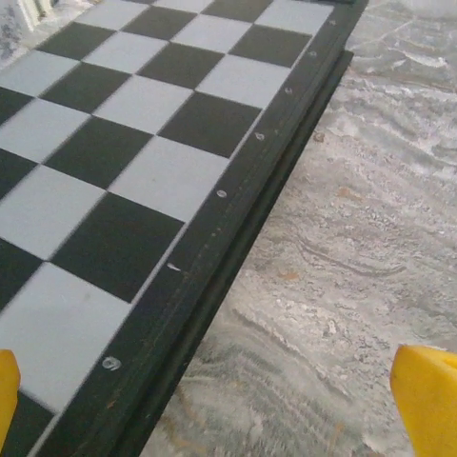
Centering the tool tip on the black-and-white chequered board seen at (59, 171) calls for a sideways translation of 2.6 in to the left.
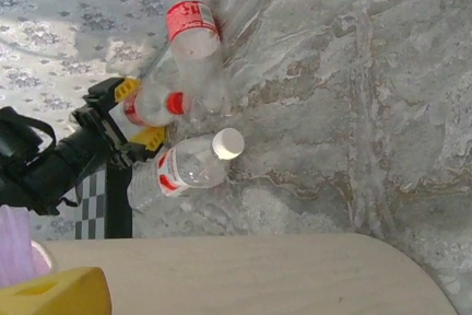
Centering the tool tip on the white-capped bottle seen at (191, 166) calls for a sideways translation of 4.8 in to the left.
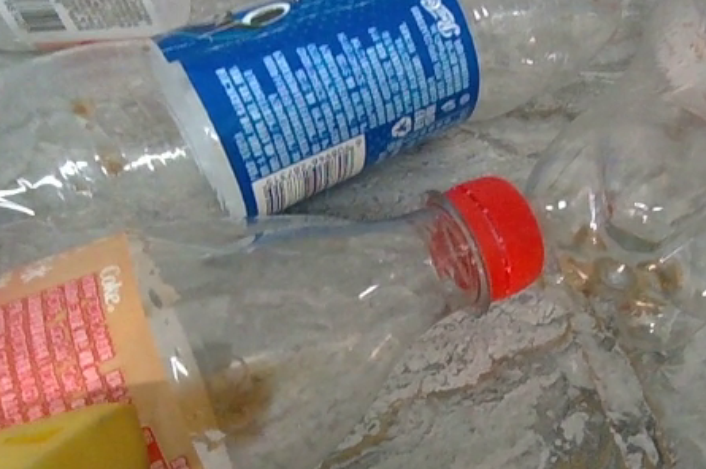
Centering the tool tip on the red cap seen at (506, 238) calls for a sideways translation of 0.5 in to the right.
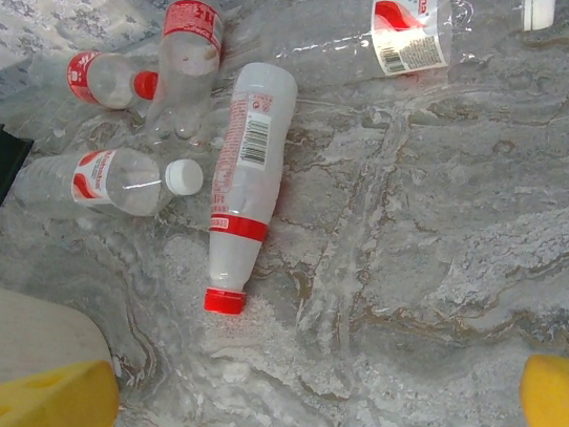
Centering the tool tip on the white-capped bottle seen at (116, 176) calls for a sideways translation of 7.1 in to the left.
